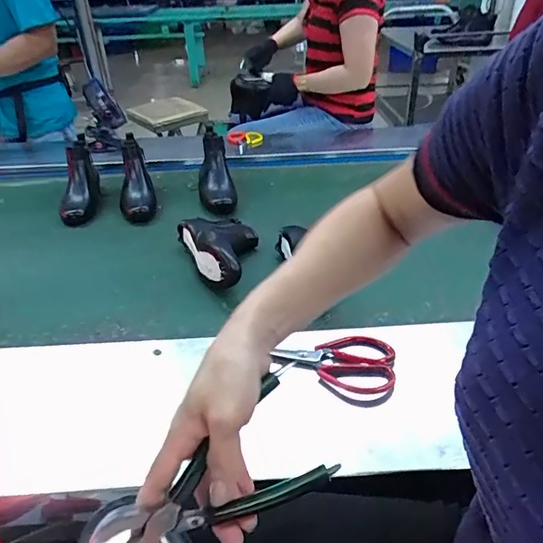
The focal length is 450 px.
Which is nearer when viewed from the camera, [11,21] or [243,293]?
[243,293]

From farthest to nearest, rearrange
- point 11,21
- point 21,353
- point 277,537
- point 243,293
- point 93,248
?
point 11,21, point 93,248, point 243,293, point 21,353, point 277,537

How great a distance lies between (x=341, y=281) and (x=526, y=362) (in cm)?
20.8

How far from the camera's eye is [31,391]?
0.626 meters

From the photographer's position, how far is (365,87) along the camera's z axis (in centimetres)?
140.5

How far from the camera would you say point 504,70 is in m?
0.249

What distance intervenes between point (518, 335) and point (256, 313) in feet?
0.582

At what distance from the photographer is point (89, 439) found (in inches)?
24.16

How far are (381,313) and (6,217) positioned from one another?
0.969 metres

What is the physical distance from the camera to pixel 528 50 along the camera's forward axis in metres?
0.234

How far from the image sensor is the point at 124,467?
2.012 ft

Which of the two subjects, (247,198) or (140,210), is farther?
(247,198)

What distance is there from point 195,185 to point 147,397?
2.262 ft

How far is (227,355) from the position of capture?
1.034 ft

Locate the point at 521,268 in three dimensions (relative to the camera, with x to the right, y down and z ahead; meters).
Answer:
(0.129, -0.002, 0.232)

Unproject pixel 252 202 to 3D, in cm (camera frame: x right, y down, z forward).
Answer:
(-5.0, -17.8, 115.8)

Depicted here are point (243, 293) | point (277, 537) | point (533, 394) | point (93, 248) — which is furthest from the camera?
point (93, 248)

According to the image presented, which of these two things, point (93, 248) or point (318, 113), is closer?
point (93, 248)

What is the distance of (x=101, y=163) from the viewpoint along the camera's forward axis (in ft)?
4.326

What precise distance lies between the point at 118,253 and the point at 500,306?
0.931m

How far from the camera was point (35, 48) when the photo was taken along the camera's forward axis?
1371 mm

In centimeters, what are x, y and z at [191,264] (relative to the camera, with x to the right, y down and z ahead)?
(-16.1, -1.3, 90.0)

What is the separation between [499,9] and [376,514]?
2175 millimetres
